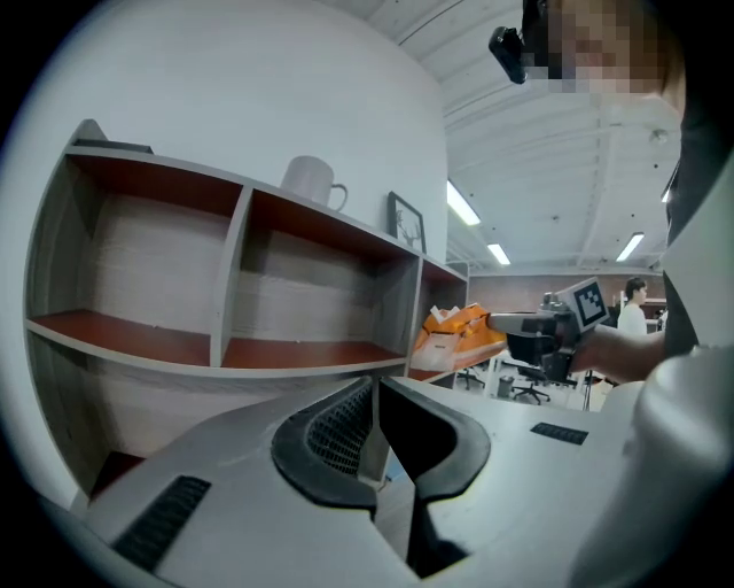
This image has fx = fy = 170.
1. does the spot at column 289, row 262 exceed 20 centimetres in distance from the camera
yep
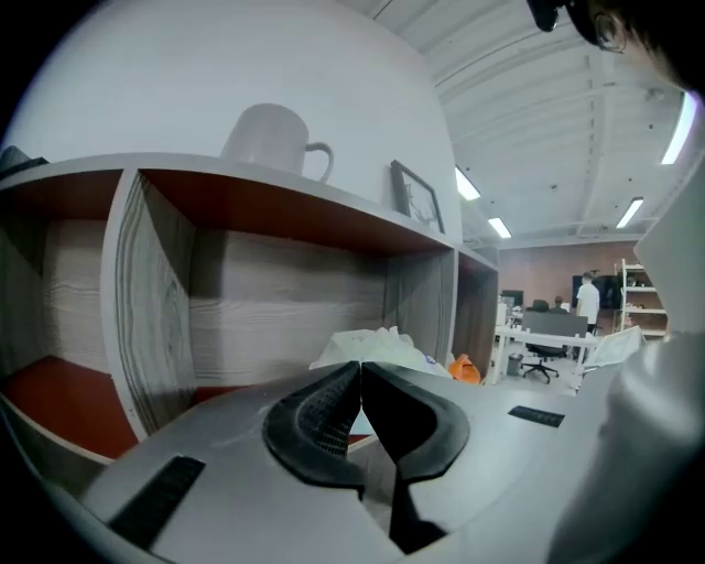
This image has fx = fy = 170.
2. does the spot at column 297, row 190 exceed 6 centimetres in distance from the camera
yep
